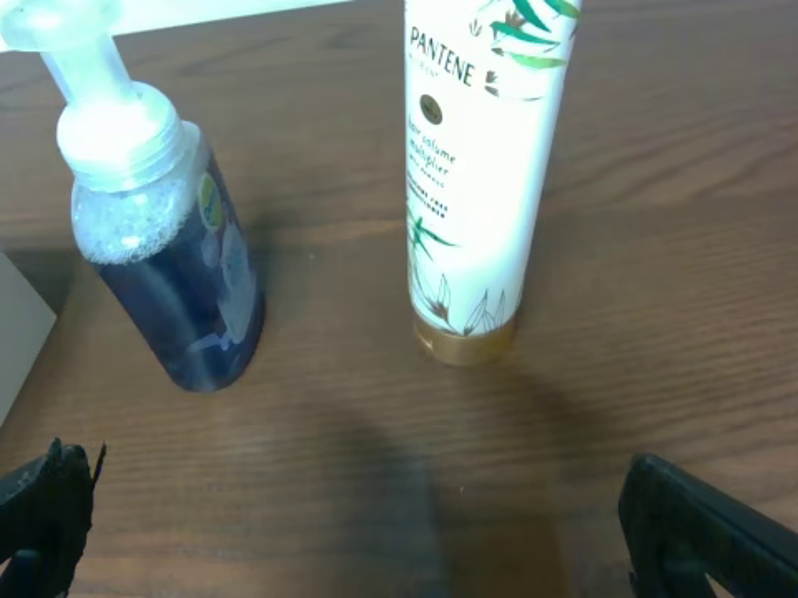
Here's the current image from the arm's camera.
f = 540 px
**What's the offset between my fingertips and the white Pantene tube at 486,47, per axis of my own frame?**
The white Pantene tube at 486,47 is 3.3 centimetres to the right, 7.2 centimetres up and 8.0 centimetres forward.

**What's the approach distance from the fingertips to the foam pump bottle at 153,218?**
11.1 centimetres.

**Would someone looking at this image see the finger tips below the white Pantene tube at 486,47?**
Yes.

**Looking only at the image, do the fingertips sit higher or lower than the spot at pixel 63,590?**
In the image, the fingertips appear higher than the spot at pixel 63,590.

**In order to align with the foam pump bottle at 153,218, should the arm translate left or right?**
My answer: left.

